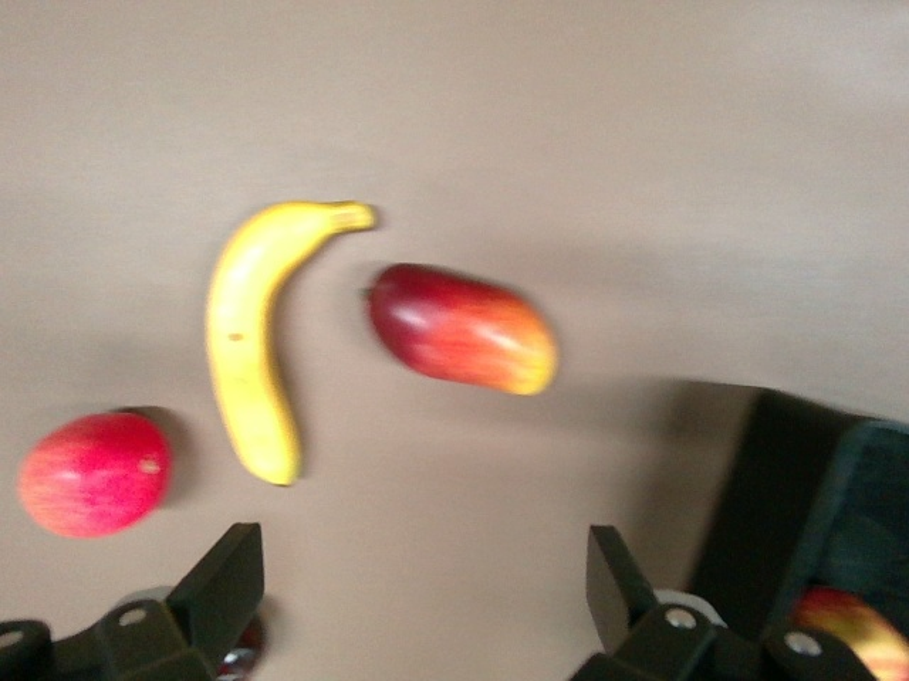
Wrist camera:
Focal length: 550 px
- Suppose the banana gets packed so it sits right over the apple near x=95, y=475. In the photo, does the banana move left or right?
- left
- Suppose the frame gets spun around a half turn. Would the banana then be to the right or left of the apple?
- left
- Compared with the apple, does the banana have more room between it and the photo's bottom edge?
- yes
